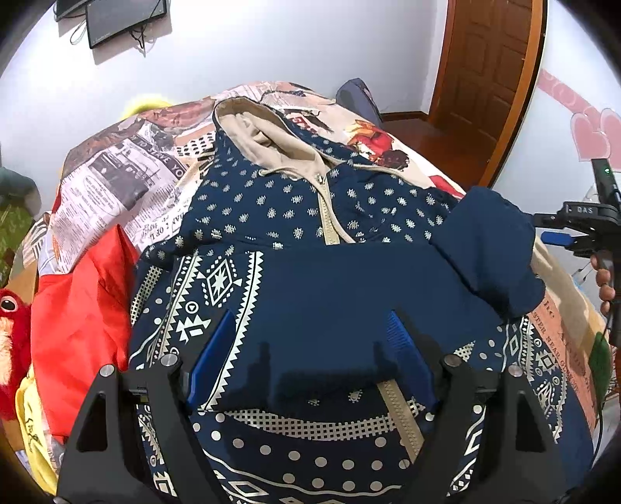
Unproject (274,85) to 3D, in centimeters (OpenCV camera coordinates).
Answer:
(-9.5, -42.9, 50.8)

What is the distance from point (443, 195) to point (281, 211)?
214 mm

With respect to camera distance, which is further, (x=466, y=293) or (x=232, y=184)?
(x=232, y=184)

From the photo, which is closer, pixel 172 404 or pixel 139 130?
pixel 172 404

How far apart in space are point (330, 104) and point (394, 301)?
49.9cm

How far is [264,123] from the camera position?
356mm

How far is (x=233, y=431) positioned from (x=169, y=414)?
4.59 inches

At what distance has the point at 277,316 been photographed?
0.620 ft

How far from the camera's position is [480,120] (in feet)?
4.032

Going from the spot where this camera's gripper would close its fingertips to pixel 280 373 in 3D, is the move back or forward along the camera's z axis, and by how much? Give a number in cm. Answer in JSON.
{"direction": "forward", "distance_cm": 2.9}

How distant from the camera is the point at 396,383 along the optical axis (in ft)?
0.503

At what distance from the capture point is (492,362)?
0.489 feet

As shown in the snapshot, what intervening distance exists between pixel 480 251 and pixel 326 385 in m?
0.204

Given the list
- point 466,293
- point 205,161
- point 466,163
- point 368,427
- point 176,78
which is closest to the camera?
point 368,427

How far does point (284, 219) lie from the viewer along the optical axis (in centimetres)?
24.5

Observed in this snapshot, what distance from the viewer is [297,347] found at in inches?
6.85

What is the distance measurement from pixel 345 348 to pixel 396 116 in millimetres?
2016

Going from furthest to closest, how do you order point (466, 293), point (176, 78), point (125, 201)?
point (176, 78) > point (125, 201) > point (466, 293)

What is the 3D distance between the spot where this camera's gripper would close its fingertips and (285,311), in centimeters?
6.7

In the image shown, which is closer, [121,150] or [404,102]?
[121,150]

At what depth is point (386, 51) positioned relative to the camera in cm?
115.4

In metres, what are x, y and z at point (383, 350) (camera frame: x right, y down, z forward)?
(0.057, 0.080, 0.172)

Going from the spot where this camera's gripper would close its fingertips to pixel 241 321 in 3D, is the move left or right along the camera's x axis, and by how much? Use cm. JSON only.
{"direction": "left", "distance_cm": 5.7}

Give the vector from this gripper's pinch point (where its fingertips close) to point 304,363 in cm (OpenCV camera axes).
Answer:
(-0.5, 5.2, 3.6)

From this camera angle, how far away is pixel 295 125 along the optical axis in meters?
0.359

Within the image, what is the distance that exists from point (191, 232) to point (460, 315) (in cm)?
28.1

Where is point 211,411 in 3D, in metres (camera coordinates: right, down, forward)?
(-0.075, 0.122, 0.138)
